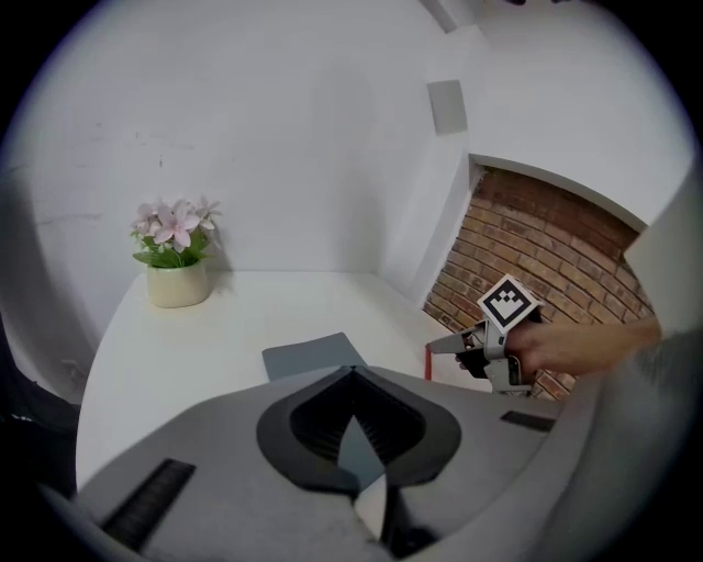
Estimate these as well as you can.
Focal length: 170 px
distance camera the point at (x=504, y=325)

17.0 centimetres.

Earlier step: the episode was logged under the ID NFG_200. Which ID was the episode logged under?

NFG_200

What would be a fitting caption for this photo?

A gripper camera looks over a white table by a wall while a hand works a second gripper nearby.

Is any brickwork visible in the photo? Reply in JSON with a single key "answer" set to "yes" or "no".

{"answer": "yes"}

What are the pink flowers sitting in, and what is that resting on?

The pink flowers are in a cream-coloured pot on the white table.

